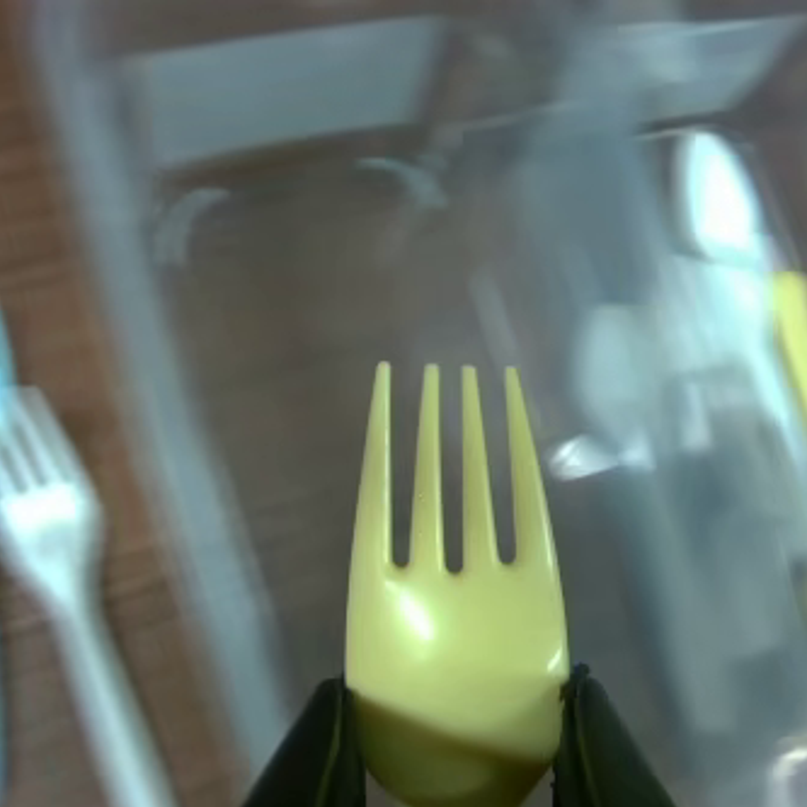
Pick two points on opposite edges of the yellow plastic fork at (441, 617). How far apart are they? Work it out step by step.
Actual size ≈ 2.6 cm
Edge pixels: (347, 617), (563, 617)
Size in pixels = 563 - 347 = 216 px
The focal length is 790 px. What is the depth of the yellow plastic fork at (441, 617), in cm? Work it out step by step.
Depth = focal length × actual size / size in pixels = 790 × 2.6 / 216 = 9.5 cm
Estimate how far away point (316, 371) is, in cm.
27.7
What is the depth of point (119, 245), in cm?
26.7
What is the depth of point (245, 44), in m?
0.221
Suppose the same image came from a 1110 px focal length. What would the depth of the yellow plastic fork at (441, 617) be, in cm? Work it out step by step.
Depth = focal length × actual size / size in pixels = 1110 × 2.6 / 216 = 13.4 cm
